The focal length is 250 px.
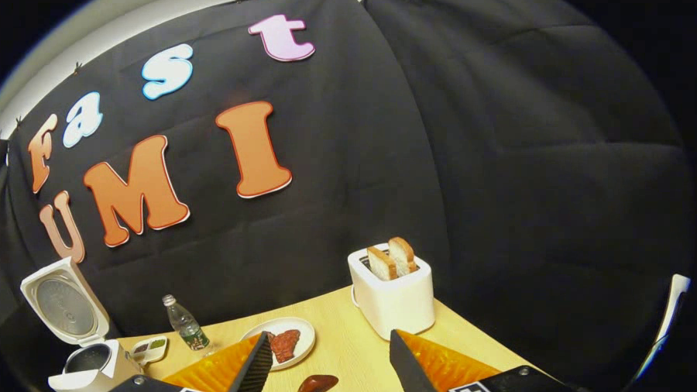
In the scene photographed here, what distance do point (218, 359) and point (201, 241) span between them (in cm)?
64.2

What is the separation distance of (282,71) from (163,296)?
0.892m

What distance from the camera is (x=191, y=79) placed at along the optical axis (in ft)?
1.873

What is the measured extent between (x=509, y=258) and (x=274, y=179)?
715 millimetres

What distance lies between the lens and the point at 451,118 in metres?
0.680

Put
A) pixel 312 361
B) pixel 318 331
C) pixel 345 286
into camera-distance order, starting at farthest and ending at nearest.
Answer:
pixel 345 286 → pixel 318 331 → pixel 312 361

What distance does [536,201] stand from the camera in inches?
19.75

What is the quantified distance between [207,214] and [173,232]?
13.0cm

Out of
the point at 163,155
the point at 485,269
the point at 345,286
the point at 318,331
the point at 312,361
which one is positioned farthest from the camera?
the point at 345,286

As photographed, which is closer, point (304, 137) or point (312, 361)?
point (312, 361)

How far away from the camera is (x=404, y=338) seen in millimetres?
121

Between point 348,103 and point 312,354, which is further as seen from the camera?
point 348,103

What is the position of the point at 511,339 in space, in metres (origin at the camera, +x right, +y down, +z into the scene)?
(0.555, 0.497, 0.550)

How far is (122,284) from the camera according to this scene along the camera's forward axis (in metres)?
0.529

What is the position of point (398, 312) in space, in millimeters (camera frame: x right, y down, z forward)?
(93, 228, 388)

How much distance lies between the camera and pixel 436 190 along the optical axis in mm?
812

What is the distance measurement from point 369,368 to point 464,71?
0.857m

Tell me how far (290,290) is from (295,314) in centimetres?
12.1

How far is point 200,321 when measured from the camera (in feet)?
2.020

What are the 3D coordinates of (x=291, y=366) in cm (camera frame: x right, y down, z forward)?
(-10.8, 38.4, 38.1)

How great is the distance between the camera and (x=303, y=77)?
26.59 inches

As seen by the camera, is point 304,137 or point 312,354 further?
point 304,137

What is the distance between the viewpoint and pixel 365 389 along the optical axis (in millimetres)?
289
